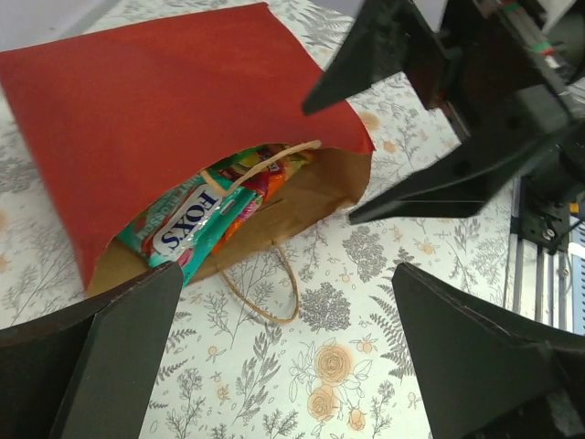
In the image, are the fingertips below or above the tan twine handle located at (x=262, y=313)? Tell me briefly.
The fingertips appear above the tan twine handle located at (x=262, y=313) in the image.
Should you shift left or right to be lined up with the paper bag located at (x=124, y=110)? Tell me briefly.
My answer: left.
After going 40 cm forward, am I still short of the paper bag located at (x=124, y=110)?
No.
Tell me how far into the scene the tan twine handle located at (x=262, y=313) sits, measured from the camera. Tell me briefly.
38.9 cm from the camera.
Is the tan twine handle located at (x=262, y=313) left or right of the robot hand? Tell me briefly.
Left, no doubt.
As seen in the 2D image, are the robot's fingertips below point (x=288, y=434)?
No.
